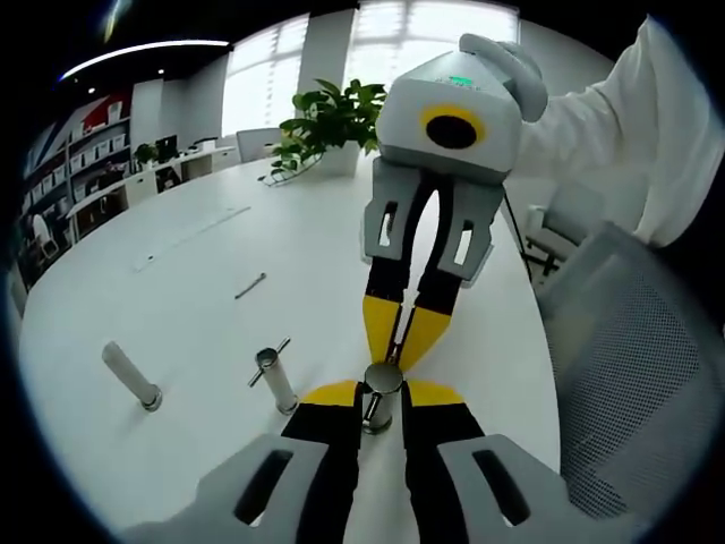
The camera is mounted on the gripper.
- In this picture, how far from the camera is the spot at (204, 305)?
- approx. 21.7 centimetres
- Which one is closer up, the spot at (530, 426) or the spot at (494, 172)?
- the spot at (494, 172)
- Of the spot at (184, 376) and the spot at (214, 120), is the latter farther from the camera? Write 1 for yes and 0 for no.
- 1
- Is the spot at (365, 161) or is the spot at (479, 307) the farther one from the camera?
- the spot at (365, 161)
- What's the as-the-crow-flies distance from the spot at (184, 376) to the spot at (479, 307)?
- approx. 32.0 centimetres
